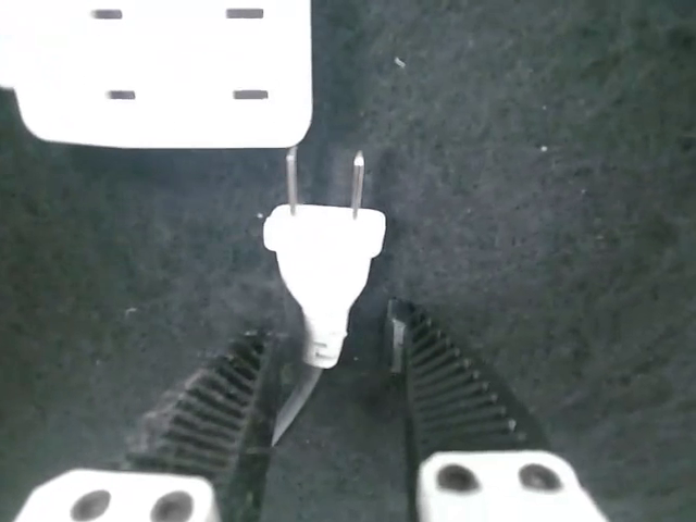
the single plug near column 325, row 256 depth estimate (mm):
103
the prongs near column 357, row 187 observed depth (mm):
105
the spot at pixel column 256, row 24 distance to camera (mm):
80
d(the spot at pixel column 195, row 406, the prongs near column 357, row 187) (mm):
54
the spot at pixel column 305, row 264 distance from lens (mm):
103
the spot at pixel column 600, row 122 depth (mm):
101
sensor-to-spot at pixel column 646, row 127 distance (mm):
101
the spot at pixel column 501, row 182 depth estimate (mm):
106
